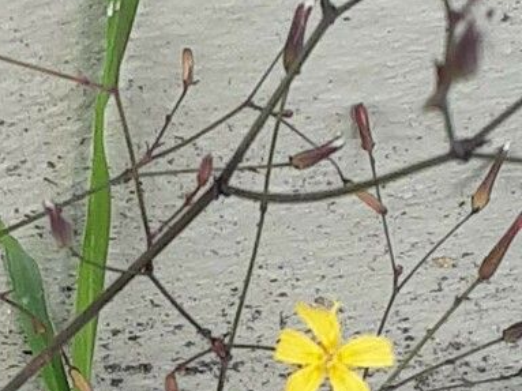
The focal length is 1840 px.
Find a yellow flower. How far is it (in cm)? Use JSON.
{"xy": [329, 360], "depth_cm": 25.4}
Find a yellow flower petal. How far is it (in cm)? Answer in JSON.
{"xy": [367, 352], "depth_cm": 25.3}
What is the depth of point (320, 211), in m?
0.289
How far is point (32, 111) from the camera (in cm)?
26.2
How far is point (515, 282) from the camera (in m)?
0.317
